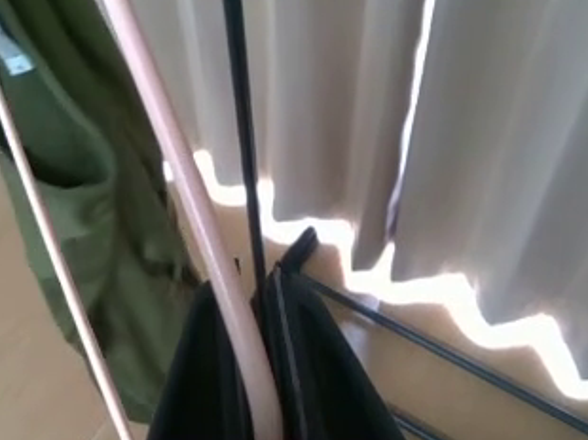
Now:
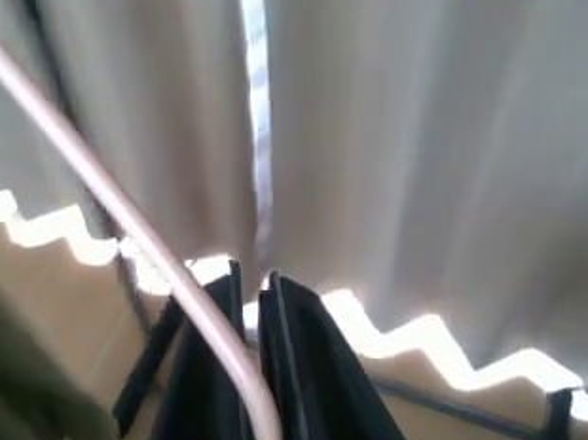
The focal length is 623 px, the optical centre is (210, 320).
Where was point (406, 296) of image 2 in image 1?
[527, 295]
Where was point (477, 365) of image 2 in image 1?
[587, 374]
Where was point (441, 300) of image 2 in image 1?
[562, 305]
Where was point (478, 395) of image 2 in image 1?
out of view
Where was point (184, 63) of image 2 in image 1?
[350, 20]
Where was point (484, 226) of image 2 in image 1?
out of view
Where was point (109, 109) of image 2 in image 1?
[266, 58]
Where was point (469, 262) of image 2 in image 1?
out of view
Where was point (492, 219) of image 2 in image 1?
out of view
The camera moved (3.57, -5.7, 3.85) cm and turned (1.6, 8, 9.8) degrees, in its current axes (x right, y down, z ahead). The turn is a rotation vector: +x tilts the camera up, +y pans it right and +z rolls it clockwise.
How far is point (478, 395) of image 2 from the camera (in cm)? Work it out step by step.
Match in image 1: out of view, so can't triangulate
Estimated depth ≈ 113.2 cm
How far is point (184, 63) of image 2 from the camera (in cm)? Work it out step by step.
Match in image 1: (350, 20)
Lens distortion: small
Corrected for the turn = (350, 20) rotated by (-1.6, -8, -9.8) degrees = (210, 34)
Disparity in y = 34 − 63 = -29 px
Pixels from centre = 34 − 320 = -286 px
Depth = (focal length × move down − pixels from centre × move ahead) ÷ disparity = (623 × (-5.7) − (-286) × 3.85) ÷ (-29) = (-3551.1 − (-1101.1)) ÷ (-29) = -2450 ÷ (-29) = 84.5 cm
